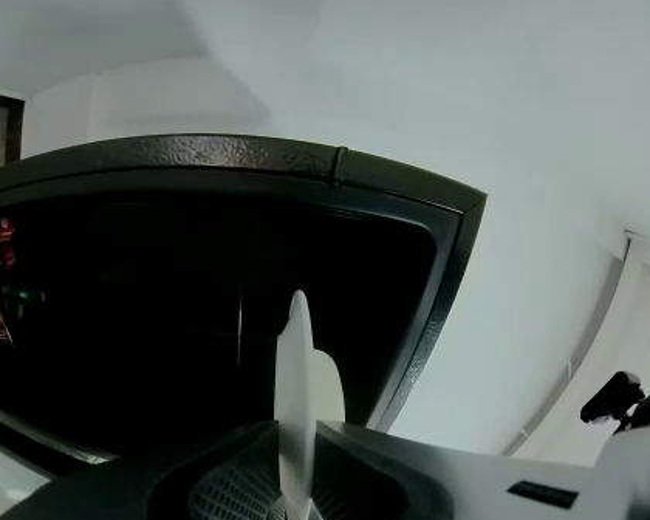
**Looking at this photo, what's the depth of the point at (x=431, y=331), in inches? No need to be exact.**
Looks like 6 in.

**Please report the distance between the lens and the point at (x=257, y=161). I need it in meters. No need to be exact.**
It's about 0.12 m away.

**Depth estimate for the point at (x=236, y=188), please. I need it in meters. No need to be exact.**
Maybe 0.13 m.

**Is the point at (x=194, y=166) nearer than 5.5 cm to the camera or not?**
Nope

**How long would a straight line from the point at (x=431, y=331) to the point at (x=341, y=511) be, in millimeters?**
Just about 135 mm.

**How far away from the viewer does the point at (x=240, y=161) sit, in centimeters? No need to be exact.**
The depth is 12 cm.

